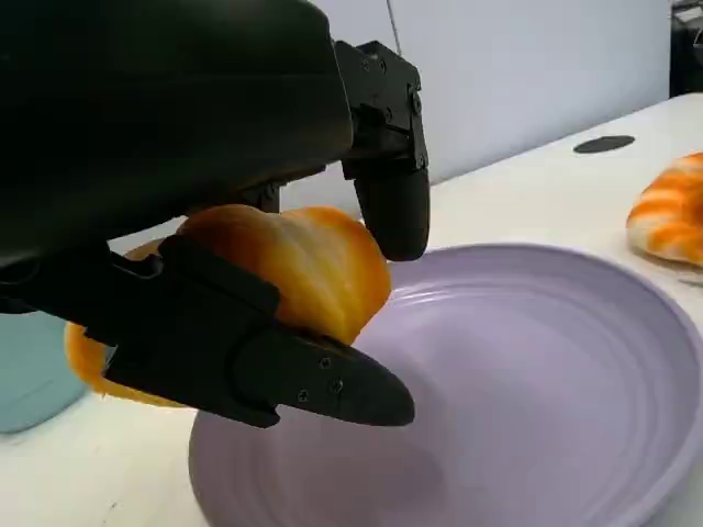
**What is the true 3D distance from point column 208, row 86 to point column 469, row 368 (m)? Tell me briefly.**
Close to 0.164 m.

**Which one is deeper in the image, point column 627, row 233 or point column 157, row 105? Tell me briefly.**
Point column 627, row 233, I'd say.

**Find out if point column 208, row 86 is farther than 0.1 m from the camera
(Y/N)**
N.

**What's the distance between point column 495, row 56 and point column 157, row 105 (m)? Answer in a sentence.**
It's about 0.549 m.

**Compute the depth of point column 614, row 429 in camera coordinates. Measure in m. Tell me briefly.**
Approximately 0.139 m.

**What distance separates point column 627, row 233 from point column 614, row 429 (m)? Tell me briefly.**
About 0.144 m.

